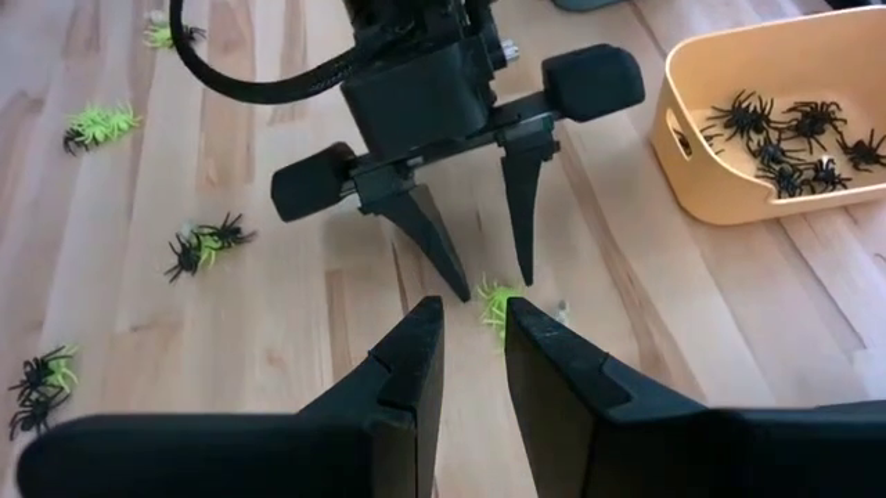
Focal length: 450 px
**Question:** Suppose the orange tray at <810, 57> gets bumped rightward in the photo. Does that move it toward the centre?
**Answer:** no

**Question:** From the camera's view, would pushing the green spider at <493, 292> on its right side make it slide toward the small black spider at <863, 152>?
**Answer:** no

**Question:** Which way, left or right, would the green spider at <493, 292> travel in the picture if someone kicked it straight at the small black spider at <863, 152>?
**Answer:** right

